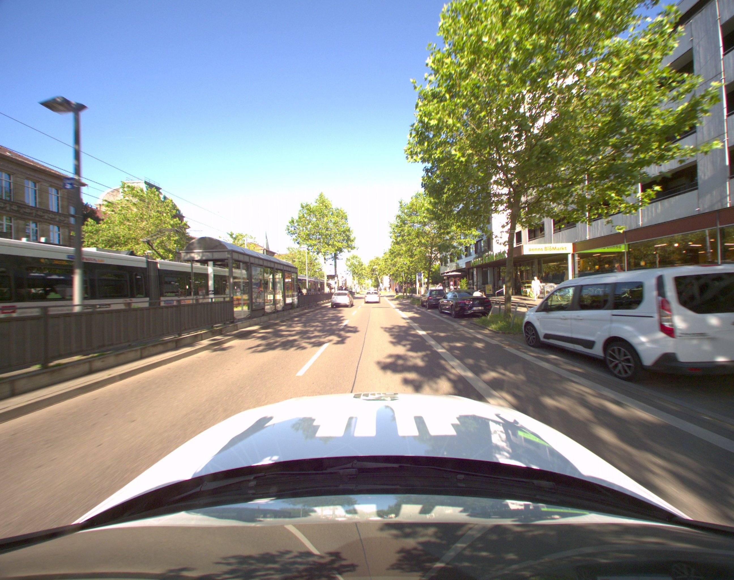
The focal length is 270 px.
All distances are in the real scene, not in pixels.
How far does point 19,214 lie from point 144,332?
41536mm

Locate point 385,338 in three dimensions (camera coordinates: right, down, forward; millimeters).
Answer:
(417, 1552, 8657)

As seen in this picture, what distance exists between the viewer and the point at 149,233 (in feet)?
109

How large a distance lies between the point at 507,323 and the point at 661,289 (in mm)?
5902

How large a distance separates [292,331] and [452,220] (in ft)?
24.3

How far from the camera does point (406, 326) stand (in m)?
11.4

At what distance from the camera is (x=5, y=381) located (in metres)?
3.63

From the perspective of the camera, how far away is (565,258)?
23315 millimetres

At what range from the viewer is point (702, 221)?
1150 cm

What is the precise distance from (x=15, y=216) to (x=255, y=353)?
42.9m

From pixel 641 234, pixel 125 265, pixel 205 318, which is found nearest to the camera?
pixel 205 318

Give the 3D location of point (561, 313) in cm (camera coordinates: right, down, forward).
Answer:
(415, 55, 601)

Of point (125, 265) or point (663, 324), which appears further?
point (125, 265)

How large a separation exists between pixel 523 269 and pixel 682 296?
2343 centimetres

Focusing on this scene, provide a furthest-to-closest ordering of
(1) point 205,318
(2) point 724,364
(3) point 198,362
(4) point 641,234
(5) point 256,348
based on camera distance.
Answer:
1. (4) point 641,234
2. (1) point 205,318
3. (5) point 256,348
4. (3) point 198,362
5. (2) point 724,364

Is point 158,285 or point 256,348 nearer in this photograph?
point 256,348

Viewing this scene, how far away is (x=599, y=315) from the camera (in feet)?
16.4

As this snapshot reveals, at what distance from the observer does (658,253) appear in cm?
2055

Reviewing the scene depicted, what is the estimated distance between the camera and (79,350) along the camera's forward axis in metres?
4.69

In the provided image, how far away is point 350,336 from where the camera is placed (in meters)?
9.07

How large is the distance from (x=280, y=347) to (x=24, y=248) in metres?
10.1

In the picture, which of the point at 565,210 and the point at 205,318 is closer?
the point at 205,318

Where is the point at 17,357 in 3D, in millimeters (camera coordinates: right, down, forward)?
(-5014, 971, 3886)
